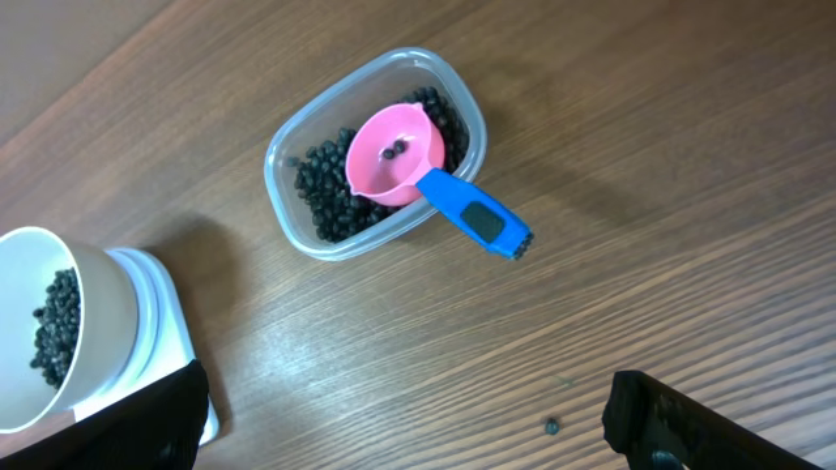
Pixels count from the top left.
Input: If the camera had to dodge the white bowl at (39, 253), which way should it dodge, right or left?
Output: Right.
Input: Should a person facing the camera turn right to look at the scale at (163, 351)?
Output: Yes.
